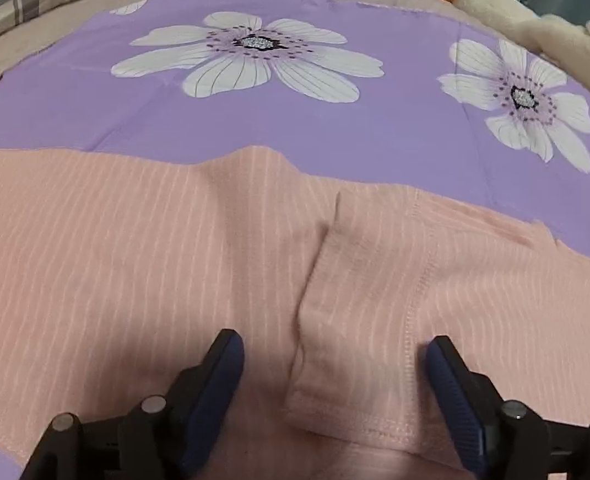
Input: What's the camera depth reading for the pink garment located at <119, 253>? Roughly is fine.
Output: about 0.12 meters
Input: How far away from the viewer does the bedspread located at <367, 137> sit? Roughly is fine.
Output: about 0.21 meters
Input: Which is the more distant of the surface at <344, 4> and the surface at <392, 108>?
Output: the surface at <344, 4>
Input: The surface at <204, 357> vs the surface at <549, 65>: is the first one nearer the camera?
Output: yes
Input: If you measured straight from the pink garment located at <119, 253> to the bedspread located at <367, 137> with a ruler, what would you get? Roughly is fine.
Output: about 0.16 meters
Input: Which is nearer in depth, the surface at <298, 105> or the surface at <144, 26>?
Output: the surface at <298, 105>
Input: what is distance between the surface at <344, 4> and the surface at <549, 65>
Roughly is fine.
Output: about 0.32 meters
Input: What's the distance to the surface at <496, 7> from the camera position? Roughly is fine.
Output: about 0.50 meters
